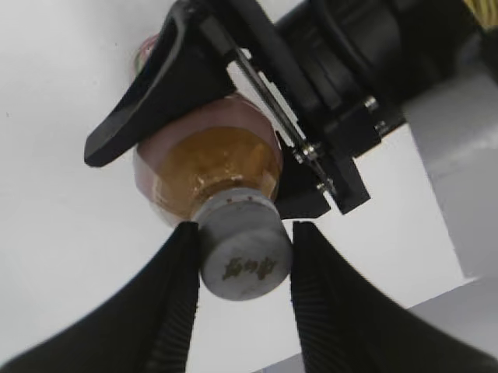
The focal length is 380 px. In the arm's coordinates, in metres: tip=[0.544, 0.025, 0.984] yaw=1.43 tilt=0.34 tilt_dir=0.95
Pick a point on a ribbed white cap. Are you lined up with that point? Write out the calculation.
Ribbed white cap: pixel (244, 251)
Where the gripper would land: (247, 252)
Gap right in the picture ≈ -0.005 m
Gap up in the picture ≈ 0.012 m
Picture right, in the arm's axes = (cos(yaw), sin(yaw)) = (cos(1.43), sin(1.43)) = (0.140, 0.990)
Picture up, in the arm's axes = (-sin(yaw), cos(yaw)) = (-0.990, 0.140)
Move = gap right × picture right + gap up × picture up = -0.005 × (0.140, 0.990) + 0.012 × (-0.990, 0.140) = (-0.013, -0.003) m
New position = tip + move = (0.544, 0.025) + (-0.013, -0.003) = (0.531, 0.022) m
Distance to move = √((-0.013)² + (-0.003)²) = 0.013 m
Lined up (within 0.02 m)? 0.013 < 0.02, so yes
